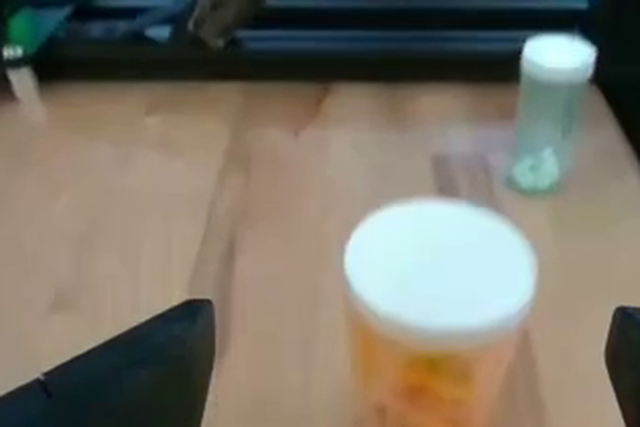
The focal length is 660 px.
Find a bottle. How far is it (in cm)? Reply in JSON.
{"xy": [557, 62], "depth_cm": 24.1}
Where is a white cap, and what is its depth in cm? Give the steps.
Location: (439, 263)
Opposite edges: (346, 272), (535, 272)
Apparent size = 535 − 346 = 189 px
Real size ≈ 4.4 cm
Depth = focal length × real size ÷ apparent size = 660 × 4.4 ÷ 189 = 15.4 cm
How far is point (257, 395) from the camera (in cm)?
20.3
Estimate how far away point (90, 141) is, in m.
0.311
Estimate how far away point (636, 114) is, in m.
0.326
